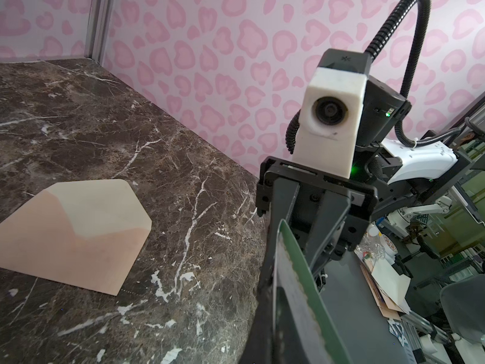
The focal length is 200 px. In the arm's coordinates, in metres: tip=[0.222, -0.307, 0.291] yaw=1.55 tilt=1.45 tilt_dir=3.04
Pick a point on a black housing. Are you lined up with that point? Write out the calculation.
Black housing: at (344, 62)
Where the gripper would land if lowered vertically: below the picture
Gap right in the picture ≈ -0.009 m
Gap up in the picture ≈ 0.089 m
Picture right, in the arm's axes = (cos(yaw), sin(yaw)) = (cos(1.55), sin(1.55)) = (0.021, 1.000)
Picture up, in the arm's axes = (-sin(yaw), cos(yaw)) = (-1.000, 0.021)
Move = gap right · picture right + gap up · picture up = -0.009 · (0.021, 1.000) + 0.089 · (-1.000, 0.021) = (-0.089, -0.007) m
New position = tip + move = (0.222, -0.307) + (-0.089, -0.007) = (0.133, -0.314) m
Distance to move = √((-0.089)² + (-0.007)²) = 0.089 m
Lined up (within 0.02 m)? 0.089 ≥ 0.02, so no
